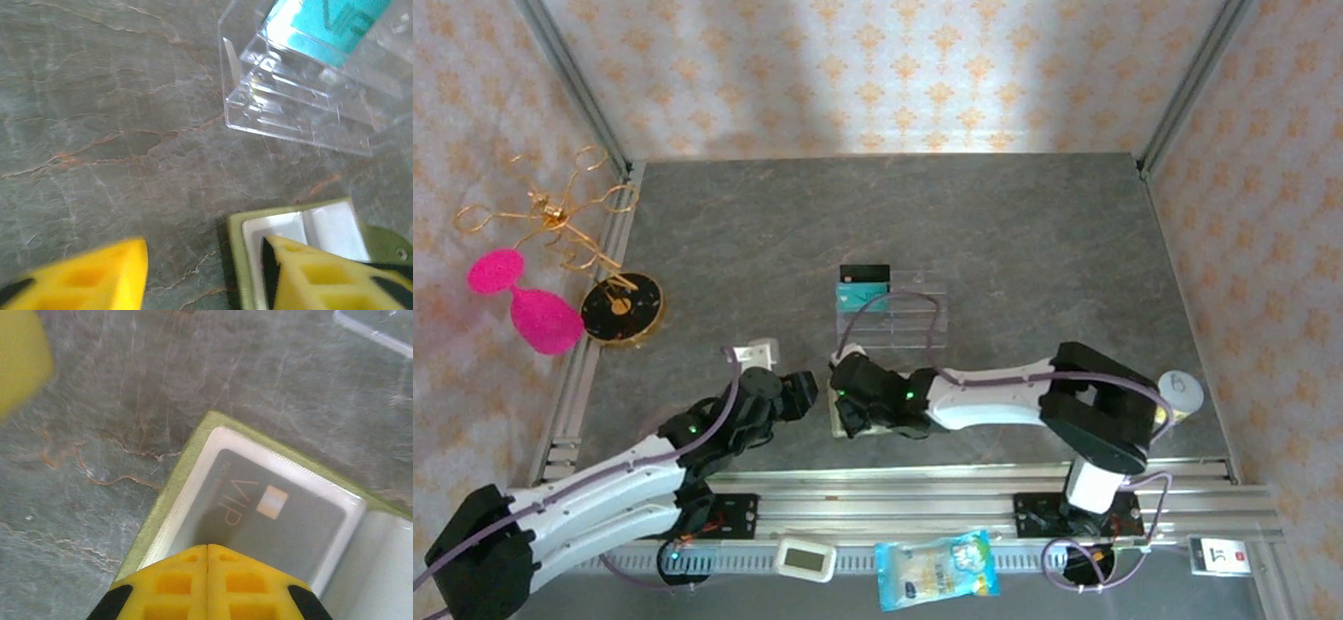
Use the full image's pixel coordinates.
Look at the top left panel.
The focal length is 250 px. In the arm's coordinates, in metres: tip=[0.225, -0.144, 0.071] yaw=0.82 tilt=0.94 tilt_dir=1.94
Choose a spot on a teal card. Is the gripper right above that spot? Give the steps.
Teal card: pixel (329, 26)
Spot straight below the gripper: (152, 251)
Gap right in the picture ≈ 0.099 m
Gap up in the picture ≈ 0.152 m
Picture right, in the arm's axes = (cos(yaw), sin(yaw)) = (cos(0.82), sin(0.82)) = (0.682, 0.731)
Picture up, in the arm's axes = (-sin(yaw), cos(yaw)) = (-0.731, 0.682)
Move = gap right · picture right + gap up · picture up = 0.099 · (0.682, 0.731) + 0.152 · (-0.731, 0.682) = (-0.044, 0.176) m
Target = tip + move = (0.225, -0.144) + (-0.044, 0.176) = (0.181, 0.032) m
Length of the move = √((-0.044)² + 0.176²) = 0.181 m
Lined up (within 0.02 m)? 0.181 ≥ 0.02, so no
